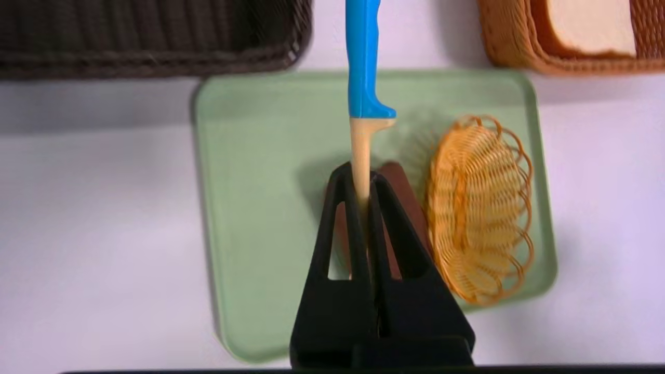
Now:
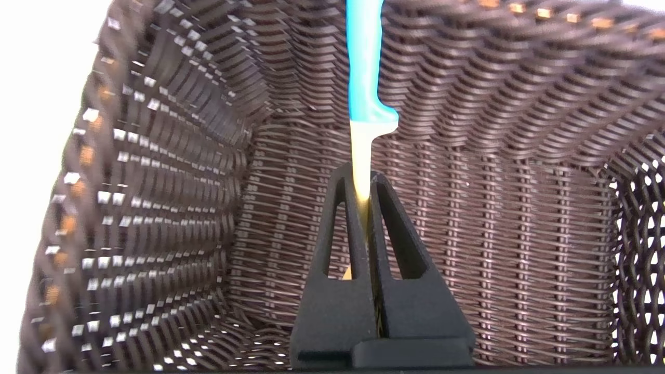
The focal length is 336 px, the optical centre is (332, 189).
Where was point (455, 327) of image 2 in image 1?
on the gripper
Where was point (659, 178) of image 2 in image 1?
out of view
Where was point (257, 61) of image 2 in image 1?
out of view
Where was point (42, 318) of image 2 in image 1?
out of view
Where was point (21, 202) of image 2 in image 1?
out of view
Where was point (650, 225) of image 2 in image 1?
out of view
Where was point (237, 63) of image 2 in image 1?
out of view
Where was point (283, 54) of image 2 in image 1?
out of view
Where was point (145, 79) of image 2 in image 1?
out of view
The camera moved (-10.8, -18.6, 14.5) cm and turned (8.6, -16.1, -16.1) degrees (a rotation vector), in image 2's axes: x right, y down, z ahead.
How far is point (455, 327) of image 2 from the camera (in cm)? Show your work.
Same point in image 1: it moves with the camera, so can't triangulate
Depth ~ 7.2 cm
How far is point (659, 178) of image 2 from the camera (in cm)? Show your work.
Same point in image 1: out of view, so can't triangulate
Depth ~ 18.7 cm
